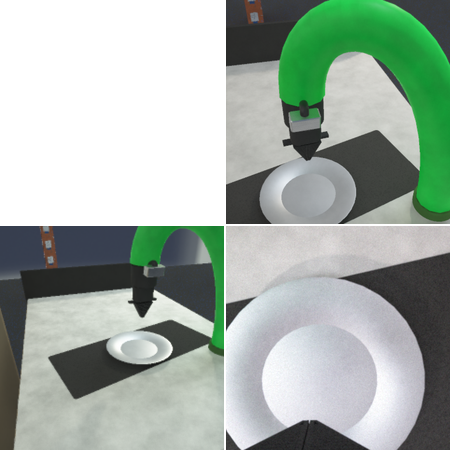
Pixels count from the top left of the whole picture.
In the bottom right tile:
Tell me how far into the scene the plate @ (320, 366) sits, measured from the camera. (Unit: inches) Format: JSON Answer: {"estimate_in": 9.6}
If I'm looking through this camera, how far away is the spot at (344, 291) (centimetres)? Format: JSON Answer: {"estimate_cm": 23.0}
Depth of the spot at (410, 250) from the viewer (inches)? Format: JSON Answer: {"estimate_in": 9.6}
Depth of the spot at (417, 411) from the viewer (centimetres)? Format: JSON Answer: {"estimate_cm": 24.3}
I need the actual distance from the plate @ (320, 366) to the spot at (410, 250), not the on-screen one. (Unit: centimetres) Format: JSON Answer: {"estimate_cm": 14.7}
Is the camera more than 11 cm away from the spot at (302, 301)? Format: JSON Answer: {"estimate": true}
